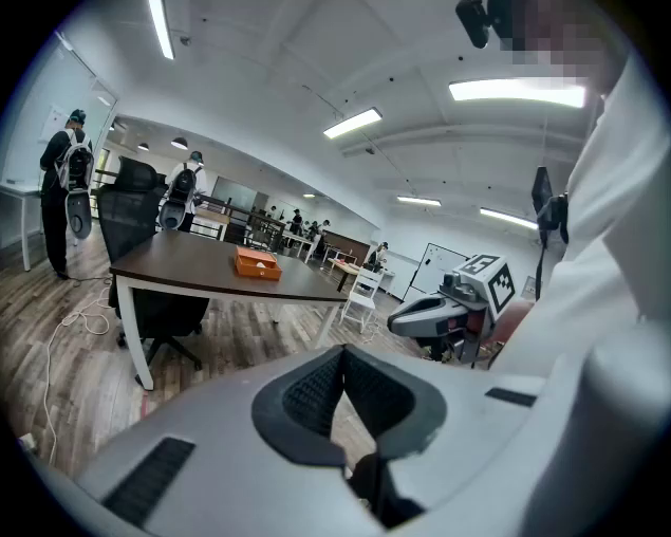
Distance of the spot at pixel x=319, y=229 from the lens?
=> 5.45 m
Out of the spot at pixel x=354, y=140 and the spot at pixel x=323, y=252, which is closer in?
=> the spot at pixel x=354, y=140
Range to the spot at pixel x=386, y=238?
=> 5.59 m
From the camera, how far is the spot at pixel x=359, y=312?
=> 2.98 m
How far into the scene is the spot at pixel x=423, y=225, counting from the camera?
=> 4.72 m
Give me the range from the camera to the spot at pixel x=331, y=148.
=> 3.72 m
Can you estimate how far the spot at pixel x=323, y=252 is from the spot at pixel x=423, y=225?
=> 3.56 m
